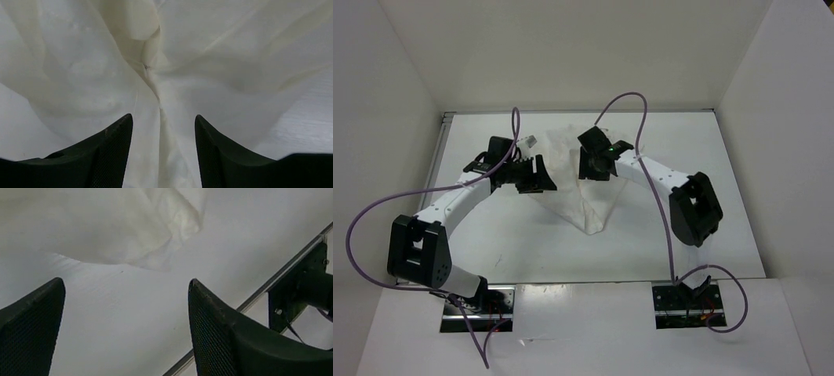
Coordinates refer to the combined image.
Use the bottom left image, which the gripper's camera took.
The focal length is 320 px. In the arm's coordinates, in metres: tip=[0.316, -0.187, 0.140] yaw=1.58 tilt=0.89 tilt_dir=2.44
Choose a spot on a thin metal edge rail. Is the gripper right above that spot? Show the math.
Thin metal edge rail: at (172, 373)
Spot straight below the gripper: (26, 236)
Error right in the image: about 0.172 m
Error up in the image: about -0.205 m
Image right, in the arm's axes = (cos(yaw), sin(yaw)) = (cos(1.58), sin(1.58)) = (-0.009, 1.000)
Image up, in the arm's axes = (-sin(yaw), cos(yaw)) = (-1.000, -0.009)
Move = error right * image right + error up * image up = 0.172 * (-0.009, 1.000) + (-0.205) * (-1.000, -0.009) = (0.203, 0.174) m
Target = tip + move = (0.316, -0.187) + (0.203, 0.174) = (0.519, -0.013) m
Distance to move = sqrt(0.203^2 + 0.174^2) = 0.267 m
Lined up (within 0.02 m)? 0.267 >= 0.02, so no
